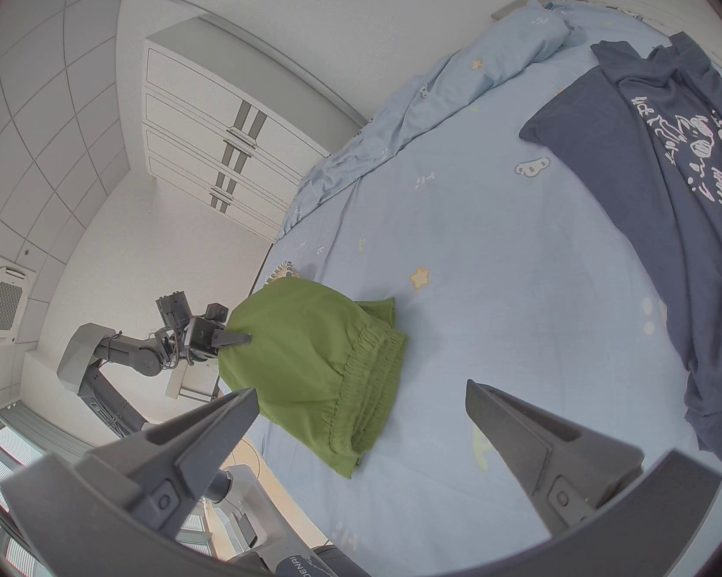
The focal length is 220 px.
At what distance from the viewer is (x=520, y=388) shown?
0.578ft

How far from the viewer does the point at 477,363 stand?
22.0 cm

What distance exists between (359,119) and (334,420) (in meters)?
1.883

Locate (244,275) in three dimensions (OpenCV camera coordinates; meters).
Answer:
(-1.784, -0.190, 3.222)

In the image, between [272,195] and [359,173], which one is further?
[272,195]

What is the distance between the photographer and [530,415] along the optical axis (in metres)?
0.055

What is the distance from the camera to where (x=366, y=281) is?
0.444 metres

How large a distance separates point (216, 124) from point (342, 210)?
1321 millimetres

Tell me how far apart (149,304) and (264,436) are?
3.388 meters

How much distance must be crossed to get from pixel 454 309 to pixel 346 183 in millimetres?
700

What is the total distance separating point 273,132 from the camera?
118.5cm

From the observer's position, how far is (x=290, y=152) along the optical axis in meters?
1.321

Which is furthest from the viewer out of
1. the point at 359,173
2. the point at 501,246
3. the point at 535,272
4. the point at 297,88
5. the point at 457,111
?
the point at 297,88

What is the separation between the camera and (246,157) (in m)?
1.403

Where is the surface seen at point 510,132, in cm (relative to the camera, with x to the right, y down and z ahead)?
(26.4, -27.0, 30.1)

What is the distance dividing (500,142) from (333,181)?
0.690m

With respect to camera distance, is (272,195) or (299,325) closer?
(299,325)

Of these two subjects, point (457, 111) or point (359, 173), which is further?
point (359, 173)

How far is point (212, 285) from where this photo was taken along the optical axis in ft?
9.619

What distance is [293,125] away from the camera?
1.132 meters

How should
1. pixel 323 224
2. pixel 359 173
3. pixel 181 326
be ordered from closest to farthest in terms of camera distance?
1. pixel 181 326
2. pixel 359 173
3. pixel 323 224

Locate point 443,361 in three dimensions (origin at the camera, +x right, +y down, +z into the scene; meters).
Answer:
(0.097, 0.087, 0.253)

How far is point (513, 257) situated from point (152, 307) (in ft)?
12.566
